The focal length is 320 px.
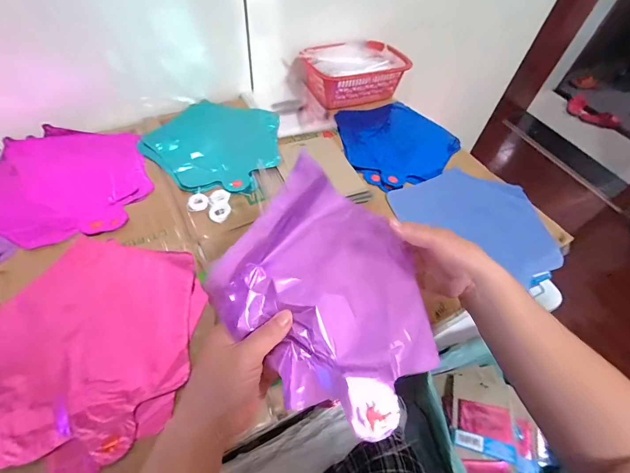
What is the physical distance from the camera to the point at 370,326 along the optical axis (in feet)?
0.99

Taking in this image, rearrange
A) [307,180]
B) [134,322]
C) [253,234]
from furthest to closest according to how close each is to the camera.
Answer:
[134,322]
[307,180]
[253,234]

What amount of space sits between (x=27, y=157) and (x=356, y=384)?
2.098 ft

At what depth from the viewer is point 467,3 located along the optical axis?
0.84m

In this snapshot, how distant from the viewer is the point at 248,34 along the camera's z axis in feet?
2.06

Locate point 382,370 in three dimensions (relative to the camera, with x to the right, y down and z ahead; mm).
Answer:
(57, 113, 273)

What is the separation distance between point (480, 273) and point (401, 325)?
0.10 meters

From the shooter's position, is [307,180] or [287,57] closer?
[307,180]

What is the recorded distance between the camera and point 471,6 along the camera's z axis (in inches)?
33.16

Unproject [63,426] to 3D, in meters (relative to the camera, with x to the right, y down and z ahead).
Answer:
(-0.239, 0.180, 0.307)

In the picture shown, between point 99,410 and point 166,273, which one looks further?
point 166,273

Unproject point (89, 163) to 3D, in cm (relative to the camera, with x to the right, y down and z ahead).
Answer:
(-37.7, -12.1, 54.0)

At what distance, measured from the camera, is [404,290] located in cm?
32.6

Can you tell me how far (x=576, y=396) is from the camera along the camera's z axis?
294 mm

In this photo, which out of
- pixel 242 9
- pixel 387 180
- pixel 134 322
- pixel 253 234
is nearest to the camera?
pixel 253 234

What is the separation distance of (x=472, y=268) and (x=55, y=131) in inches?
27.49

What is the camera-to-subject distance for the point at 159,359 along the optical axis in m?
0.35

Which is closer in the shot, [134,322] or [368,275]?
[368,275]

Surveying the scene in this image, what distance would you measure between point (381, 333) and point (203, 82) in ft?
1.96

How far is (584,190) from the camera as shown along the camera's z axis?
1885mm

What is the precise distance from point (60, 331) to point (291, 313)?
0.28m

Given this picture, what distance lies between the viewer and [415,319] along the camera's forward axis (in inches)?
12.12

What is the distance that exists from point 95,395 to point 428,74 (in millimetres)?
1136
